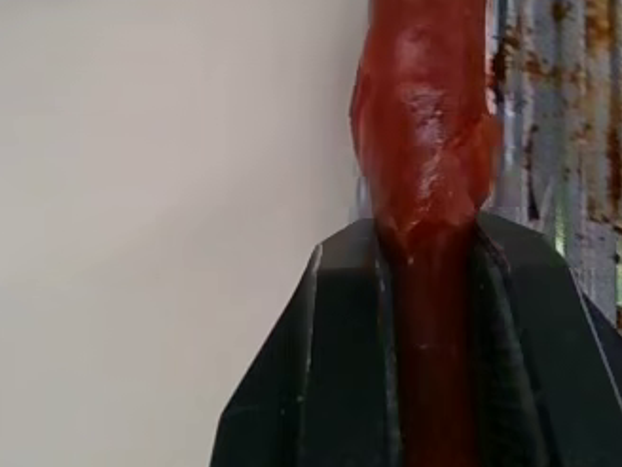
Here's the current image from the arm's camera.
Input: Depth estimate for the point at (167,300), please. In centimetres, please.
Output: Looks like 15 cm.
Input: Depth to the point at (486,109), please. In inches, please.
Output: About 4 in from the camera.
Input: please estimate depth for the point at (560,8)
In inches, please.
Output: Depth: 6 in.
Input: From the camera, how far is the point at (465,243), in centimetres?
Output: Estimated at 9 cm.
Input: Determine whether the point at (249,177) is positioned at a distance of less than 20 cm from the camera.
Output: Yep
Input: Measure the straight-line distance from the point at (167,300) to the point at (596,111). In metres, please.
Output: Just about 0.10 m.
